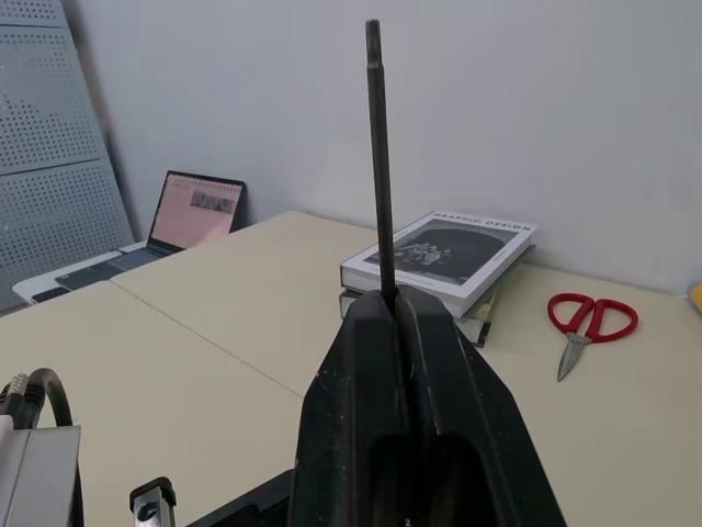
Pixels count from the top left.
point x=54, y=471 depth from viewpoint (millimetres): 101
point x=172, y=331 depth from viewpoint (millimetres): 512
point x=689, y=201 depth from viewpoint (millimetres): 465
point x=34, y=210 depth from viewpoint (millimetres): 1278
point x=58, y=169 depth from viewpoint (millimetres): 1297
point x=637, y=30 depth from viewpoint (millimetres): 439
